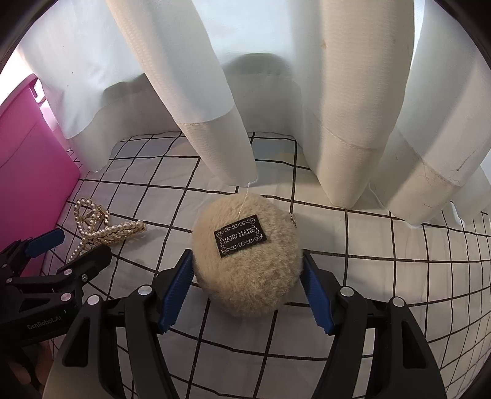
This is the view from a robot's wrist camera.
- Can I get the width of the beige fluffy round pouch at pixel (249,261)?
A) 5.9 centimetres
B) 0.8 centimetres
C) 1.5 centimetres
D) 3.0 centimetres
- A
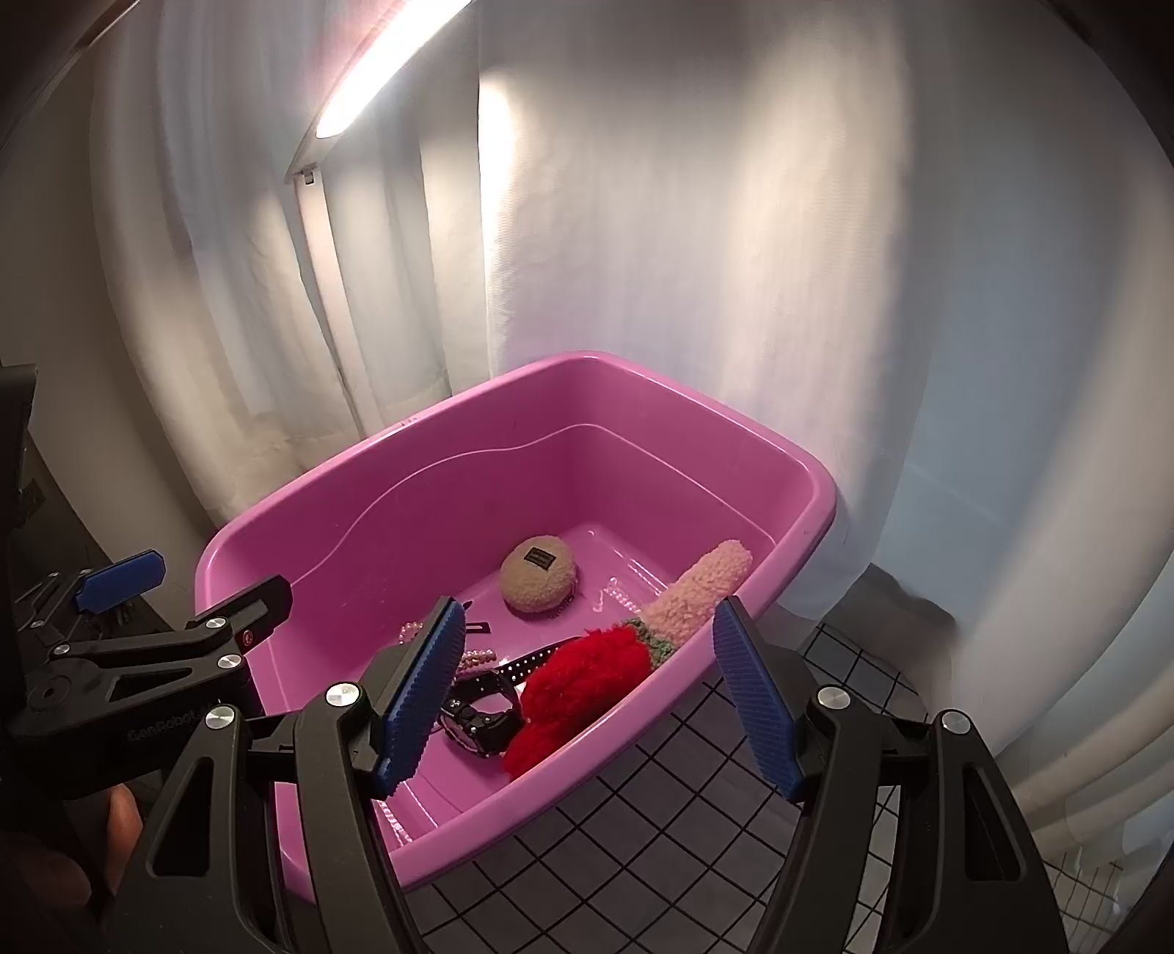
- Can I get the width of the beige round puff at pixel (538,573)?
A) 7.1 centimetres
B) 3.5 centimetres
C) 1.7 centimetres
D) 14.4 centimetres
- A
